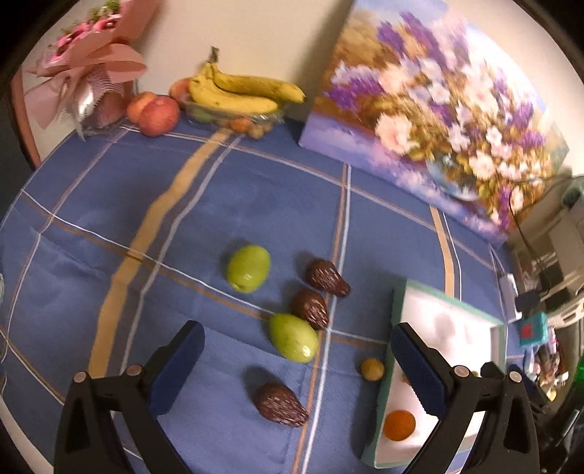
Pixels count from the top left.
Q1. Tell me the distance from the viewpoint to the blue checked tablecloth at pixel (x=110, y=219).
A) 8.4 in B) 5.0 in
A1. A)

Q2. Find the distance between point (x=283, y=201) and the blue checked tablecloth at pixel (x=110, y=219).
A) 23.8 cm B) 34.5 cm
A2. A)

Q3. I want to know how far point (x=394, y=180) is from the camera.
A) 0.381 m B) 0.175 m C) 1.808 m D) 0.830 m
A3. A)

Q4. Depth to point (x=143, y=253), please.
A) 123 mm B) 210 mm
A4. B)

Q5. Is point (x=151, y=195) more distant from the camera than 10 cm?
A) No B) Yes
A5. B)

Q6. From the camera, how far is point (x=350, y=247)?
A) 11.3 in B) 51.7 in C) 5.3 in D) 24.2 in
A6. A)

